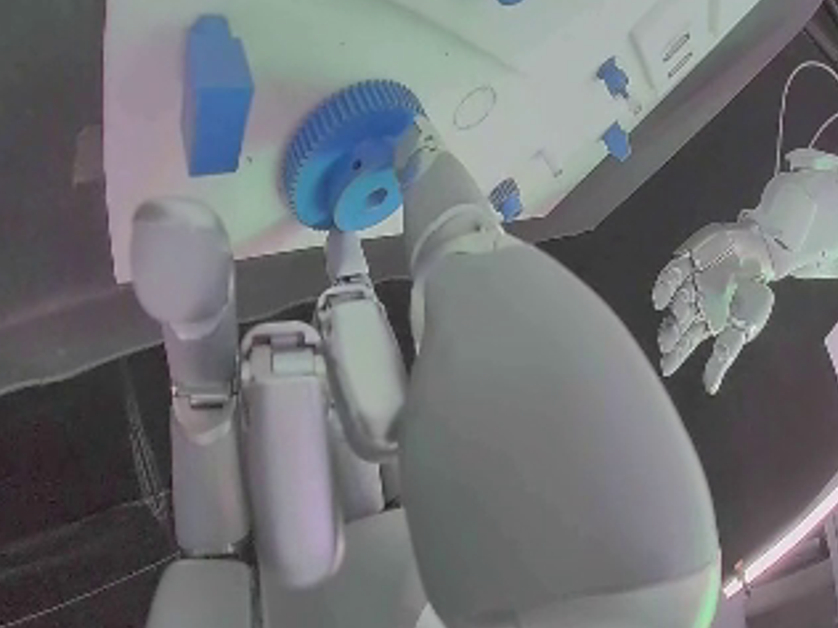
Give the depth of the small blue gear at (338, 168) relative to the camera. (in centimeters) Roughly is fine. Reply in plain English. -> Close to 12 cm.
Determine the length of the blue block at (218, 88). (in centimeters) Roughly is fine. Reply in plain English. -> Probably 3 cm.
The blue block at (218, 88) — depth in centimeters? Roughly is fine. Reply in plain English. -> Around 6 cm.
